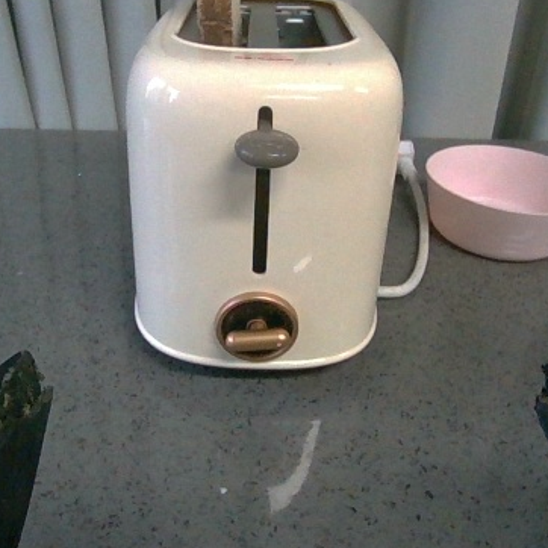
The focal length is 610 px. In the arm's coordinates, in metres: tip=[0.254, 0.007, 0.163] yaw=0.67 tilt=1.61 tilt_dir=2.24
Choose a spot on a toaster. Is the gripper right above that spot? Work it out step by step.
Toaster: pixel (259, 209)
Going straight down, the gripper lands: below the image
Error right in the image ≈ 0.005 m
Error up in the image ≈ 0.150 m
Image right, in the arm's axes = (cos(yaw), sin(yaw)) = (cos(0.67), sin(0.67)) = (0.784, 0.621)
Image up, in the arm's axes = (-sin(yaw), cos(yaw)) = (-0.621, 0.784)
Move = error right × image right + error up × image up = 0.005 × (0.784, 0.621) + 0.150 × (-0.621, 0.784) = (-0.089, 0.121) m
Target = tip + move = (0.254, 0.007) + (-0.089, 0.121) = (0.165, 0.128) m
Distance to move = √((-0.089)² + 0.121²) = 0.150 m
Lined up (within 0.02 m)? 0.150 ≥ 0.02, so no
